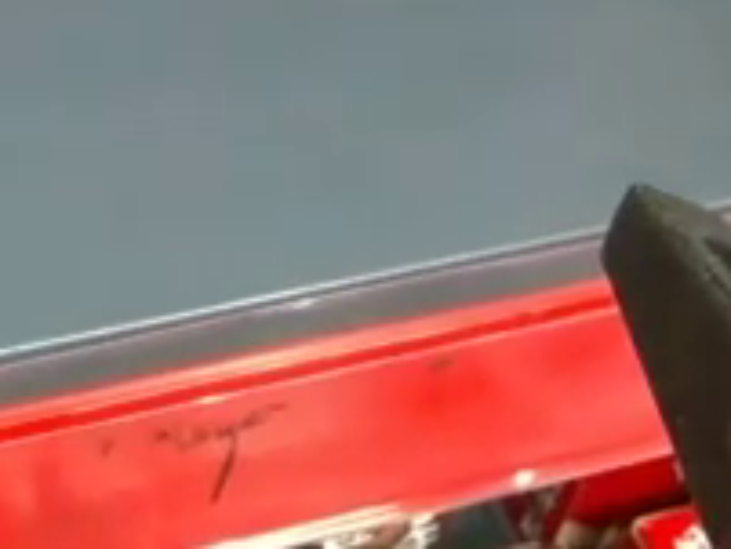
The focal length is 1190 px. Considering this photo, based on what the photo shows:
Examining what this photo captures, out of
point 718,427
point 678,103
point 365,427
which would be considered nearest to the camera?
point 718,427

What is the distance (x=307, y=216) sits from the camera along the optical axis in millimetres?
233

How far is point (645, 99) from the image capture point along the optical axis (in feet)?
0.919

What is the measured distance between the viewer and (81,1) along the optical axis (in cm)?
27.2

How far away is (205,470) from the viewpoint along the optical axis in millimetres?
210

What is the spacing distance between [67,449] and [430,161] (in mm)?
99

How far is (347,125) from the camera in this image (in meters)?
0.257

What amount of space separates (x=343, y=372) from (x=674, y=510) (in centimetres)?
42.0

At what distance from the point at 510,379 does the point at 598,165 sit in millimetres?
53

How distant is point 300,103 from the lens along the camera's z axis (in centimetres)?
25.9

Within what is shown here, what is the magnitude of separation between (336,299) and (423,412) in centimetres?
2.7

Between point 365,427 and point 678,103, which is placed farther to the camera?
point 678,103

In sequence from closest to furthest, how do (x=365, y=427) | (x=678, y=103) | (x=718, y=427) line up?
(x=718, y=427) < (x=365, y=427) < (x=678, y=103)

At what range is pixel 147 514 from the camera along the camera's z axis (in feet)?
0.682

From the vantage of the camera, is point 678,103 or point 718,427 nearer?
point 718,427

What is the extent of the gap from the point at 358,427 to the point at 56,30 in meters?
0.114

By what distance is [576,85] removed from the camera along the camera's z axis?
280mm

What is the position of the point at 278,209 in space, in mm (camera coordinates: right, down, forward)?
(-17, -13, 233)

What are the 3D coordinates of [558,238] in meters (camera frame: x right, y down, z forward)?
(0.034, -0.007, 0.243)

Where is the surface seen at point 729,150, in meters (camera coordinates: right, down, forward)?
(0.072, -0.025, 0.273)

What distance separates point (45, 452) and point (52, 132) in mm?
75

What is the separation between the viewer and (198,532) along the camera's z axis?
214 mm
